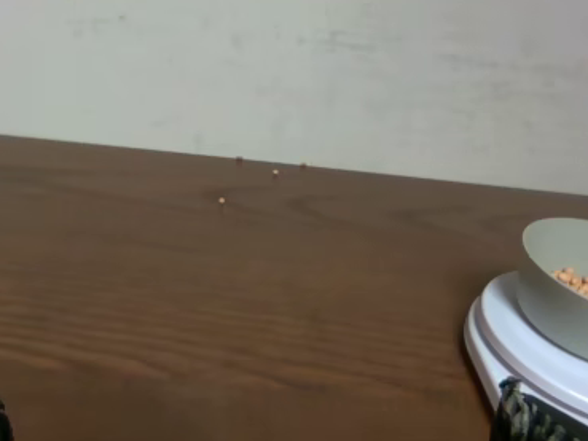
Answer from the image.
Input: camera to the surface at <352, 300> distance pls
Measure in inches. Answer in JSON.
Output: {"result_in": 16.0}
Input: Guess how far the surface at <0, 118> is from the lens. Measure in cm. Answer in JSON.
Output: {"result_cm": 57.1}
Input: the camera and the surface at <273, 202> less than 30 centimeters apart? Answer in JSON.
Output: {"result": false}
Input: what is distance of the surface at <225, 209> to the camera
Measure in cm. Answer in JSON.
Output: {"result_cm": 50.3}
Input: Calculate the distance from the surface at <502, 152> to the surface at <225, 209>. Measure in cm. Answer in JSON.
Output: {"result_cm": 34.3}
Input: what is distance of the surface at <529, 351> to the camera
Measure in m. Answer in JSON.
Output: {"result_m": 0.325}
